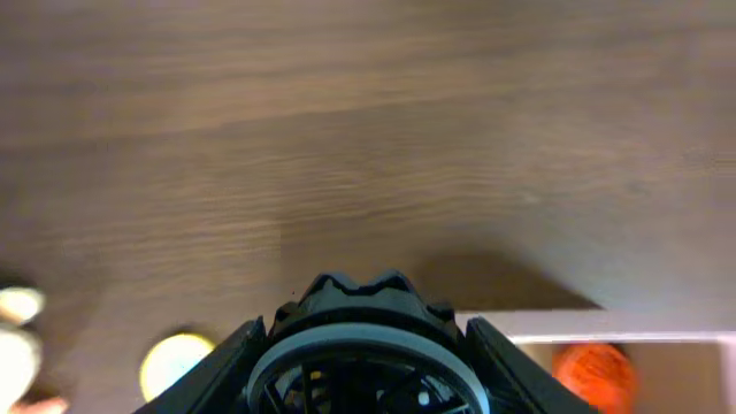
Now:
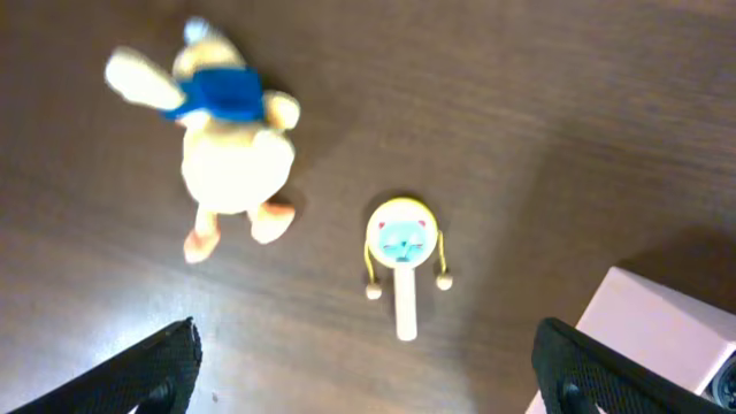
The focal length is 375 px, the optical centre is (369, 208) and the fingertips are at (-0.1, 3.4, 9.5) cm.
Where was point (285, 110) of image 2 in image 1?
[19, 304]
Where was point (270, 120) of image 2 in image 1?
[1, 318]
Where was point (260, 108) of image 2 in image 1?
out of view
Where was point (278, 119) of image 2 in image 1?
[10, 315]
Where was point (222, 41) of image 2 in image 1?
out of view
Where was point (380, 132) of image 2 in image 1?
[130, 284]
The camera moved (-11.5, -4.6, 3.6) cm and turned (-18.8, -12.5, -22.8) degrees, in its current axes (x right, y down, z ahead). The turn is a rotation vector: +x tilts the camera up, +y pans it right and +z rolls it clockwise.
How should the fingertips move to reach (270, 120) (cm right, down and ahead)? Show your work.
Same point in image 1: (1, 318)
Lens distortion: small
With the camera's turn undone = (1, 318) rotated by (18.8, 12.5, 22.8) degrees = (140, 74)
Disparity in x = 140 - 270 = -130 px
Pixels from centre = 140 - 369 = -229 px
Depth = (focal length × move right - pixels from centre × move ahead) / disparity = (375 × (-11.5) - (-229) × 3.6) / (-130) = (-4312.5 - (-824.4)) / (-130) = -3488.1 / (-130) = 26.8 cm
Right of the camera = (x - centre x) × depth / focal length = (270 - 369) × 26.8 / 375 = -7.1 cm
Down from the camera = (y - centre y) × depth / focal length = (120 - 208) × 26.8 / 375 = -6.3 cm
Offset = (right, down, depth) - fingertips = (-7.1, -6.3, 26.8) - (-0.1, 3.4, 9.5) = (-7.0, -9.7, 17.3) cm
Would the fingertips close on that exact spot? no
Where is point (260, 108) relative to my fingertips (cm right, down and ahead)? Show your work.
Same point in image 1: out of view, so can't triangulate
Depth ≈ 24.7 cm
Right of the camera = (x - centre x) × depth / focal length = (260 - 369) × 24.7 / 375 = -7.2 cm
Down from the camera = (y - centre y) × depth / focal length = (108 - 208) × 24.7 / 375 = -6.6 cm
Offset = (right, down, depth) - fingertips = (-7.2, -6.6, 24.7) - (-0.1, 3.4, 9.5) = (-7.1, -10.0, 15.2) cm
Would the fingertips close on that exact spot? no
